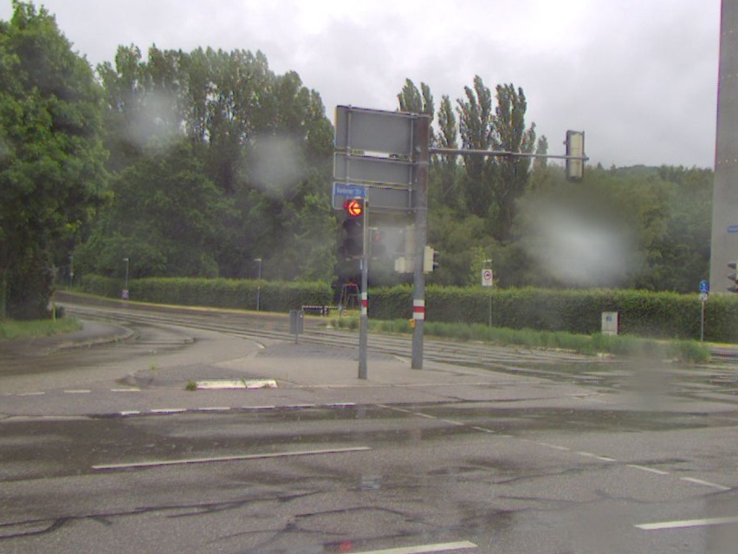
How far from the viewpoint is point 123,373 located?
14.3m

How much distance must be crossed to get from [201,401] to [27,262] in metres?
34.5

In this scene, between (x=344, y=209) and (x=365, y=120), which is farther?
(x=365, y=120)

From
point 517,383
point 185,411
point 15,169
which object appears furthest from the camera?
point 15,169

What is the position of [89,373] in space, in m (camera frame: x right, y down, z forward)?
(-4.94, 1.63, 14.69)

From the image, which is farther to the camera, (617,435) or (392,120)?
(392,120)

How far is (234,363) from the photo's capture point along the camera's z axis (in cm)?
1741

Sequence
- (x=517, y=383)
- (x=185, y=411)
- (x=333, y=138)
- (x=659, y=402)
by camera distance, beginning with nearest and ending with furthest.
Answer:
(x=185, y=411) < (x=659, y=402) < (x=517, y=383) < (x=333, y=138)

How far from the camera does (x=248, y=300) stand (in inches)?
2992

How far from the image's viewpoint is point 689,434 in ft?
34.4

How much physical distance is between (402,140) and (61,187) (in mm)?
13808

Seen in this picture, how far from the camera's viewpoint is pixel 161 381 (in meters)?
14.0

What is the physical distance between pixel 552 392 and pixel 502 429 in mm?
5151

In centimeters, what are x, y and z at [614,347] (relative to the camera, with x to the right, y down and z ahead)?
(880, 246, 3161)

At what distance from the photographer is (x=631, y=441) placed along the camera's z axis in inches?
379

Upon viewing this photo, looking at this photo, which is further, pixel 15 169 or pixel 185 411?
pixel 15 169

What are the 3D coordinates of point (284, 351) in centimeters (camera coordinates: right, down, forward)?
(-219, 184, 2175)

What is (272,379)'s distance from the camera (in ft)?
49.5

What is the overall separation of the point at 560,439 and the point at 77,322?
2768cm

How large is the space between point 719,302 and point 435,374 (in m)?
36.8

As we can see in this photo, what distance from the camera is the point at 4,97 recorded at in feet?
88.8

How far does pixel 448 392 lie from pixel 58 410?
21.8ft

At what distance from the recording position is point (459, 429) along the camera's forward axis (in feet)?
33.3
